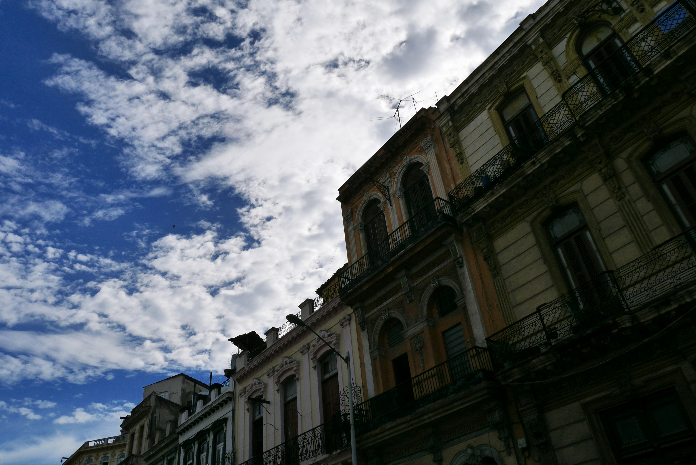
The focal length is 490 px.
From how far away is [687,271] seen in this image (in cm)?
980

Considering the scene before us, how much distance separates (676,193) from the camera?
1088 centimetres

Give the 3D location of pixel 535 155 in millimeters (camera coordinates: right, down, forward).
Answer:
(5085, -2094, 13422)

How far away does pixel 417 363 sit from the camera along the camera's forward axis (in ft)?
52.0

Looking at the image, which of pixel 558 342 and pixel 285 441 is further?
pixel 285 441

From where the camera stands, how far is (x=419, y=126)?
18.7 m

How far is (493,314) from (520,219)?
2.80 metres

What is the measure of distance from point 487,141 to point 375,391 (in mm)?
9185

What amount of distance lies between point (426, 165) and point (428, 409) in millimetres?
8629

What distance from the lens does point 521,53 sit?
1580cm

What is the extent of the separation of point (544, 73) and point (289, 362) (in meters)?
15.5

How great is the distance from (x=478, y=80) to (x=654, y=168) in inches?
278

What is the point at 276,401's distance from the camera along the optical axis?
22.4 metres

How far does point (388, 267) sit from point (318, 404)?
6.75 meters

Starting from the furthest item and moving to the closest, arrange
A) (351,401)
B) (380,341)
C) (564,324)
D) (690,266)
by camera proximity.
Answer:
(380,341) > (351,401) > (564,324) > (690,266)

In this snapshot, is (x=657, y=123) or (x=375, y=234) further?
(x=375, y=234)

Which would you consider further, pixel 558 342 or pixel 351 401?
pixel 351 401

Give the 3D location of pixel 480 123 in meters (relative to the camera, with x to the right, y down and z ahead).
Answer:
(4.46, -3.67, 16.66)

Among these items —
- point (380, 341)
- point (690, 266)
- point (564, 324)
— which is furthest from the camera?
point (380, 341)

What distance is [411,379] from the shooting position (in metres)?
15.2

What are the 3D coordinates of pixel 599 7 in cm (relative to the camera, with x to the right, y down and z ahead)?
(697, -623, 1370)

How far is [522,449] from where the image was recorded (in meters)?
11.8

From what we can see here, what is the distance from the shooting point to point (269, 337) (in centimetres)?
2462
